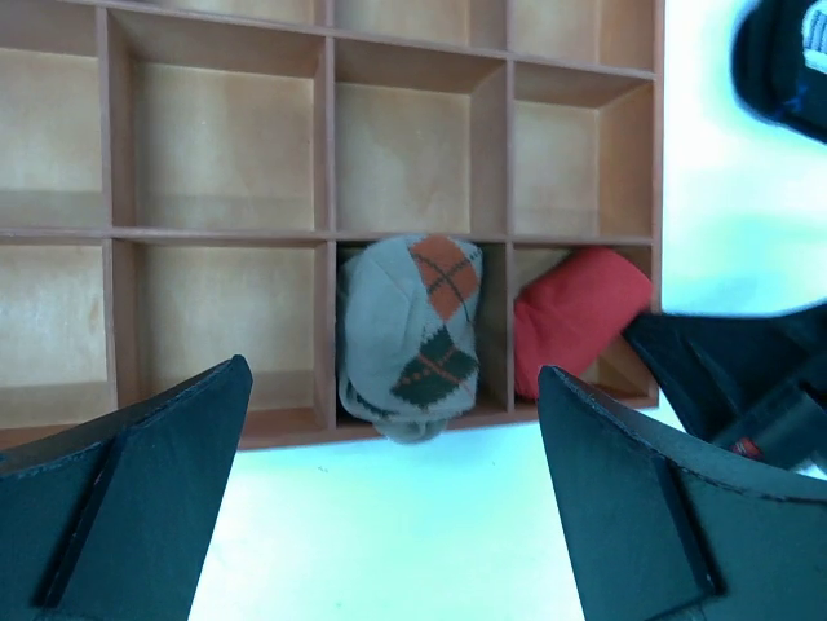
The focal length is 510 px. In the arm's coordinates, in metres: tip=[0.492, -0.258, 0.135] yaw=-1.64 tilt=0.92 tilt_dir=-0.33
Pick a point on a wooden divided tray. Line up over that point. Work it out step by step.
Wooden divided tray: at (202, 152)
Going straight down, the gripper lands at: (351, 356)
Error right in the image ≈ -0.061 m
Error up in the image ≈ 0.093 m
Image right, in the arm's axes = (cos(yaw), sin(yaw)) = (cos(-1.64), sin(-1.64)) = (-0.069, -0.998)
Image up, in the arm's axes = (-sin(yaw), cos(yaw)) = (0.998, -0.069)
Move = error right × image right + error up × image up = -0.061 × (-0.069, -0.998) + 0.093 × (0.998, -0.069) = (0.097, 0.054) m
Goal = tip + move = (0.492, -0.258) + (0.097, 0.054) = (0.589, -0.204) m
Length of the move = √(0.097² + 0.054²) = 0.111 m
Lined up before moving (within 0.02 m)? 0.111 ≥ 0.02, so no
